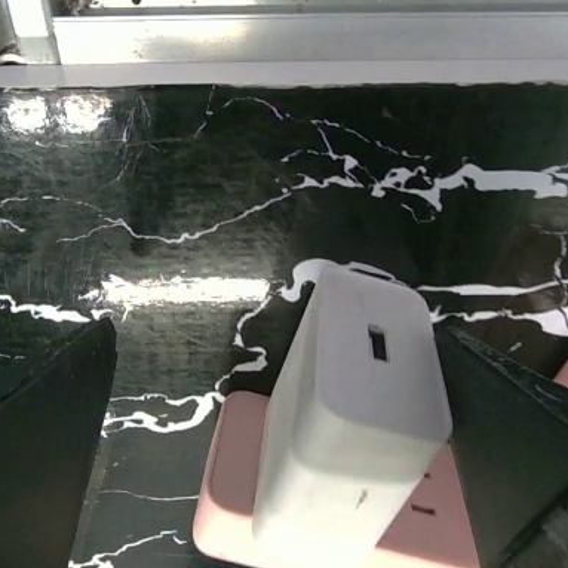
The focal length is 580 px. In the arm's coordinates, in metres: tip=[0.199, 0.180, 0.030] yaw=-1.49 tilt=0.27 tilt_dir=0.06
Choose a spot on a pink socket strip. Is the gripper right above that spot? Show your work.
Pink socket strip: at (424, 550)
Going straight down, the gripper lands at: (276, 273)
Offset right in the image ≈ 0.042 m
Offset up in the image ≈ -0.057 m
Image right, in the arm's axes = (cos(yaw), sin(yaw)) = (cos(-1.49), sin(-1.49)) = (0.081, -0.997)
Image up, in the arm's axes = (-sin(yaw), cos(yaw)) = (0.997, 0.081)
Move = offset right * image right + offset up * image up = 0.042 * (0.081, -0.997) + (-0.057) * (0.997, 0.081) = (-0.053, -0.046) m
Target = tip + move = (0.199, 0.180) + (-0.053, -0.046) = (0.146, 0.134) m
Length of the move = sqrt((-0.053)^2 + (-0.046)^2) = 0.070 m
Lined up (within 0.02 m)? 0.070 >= 0.02, so no
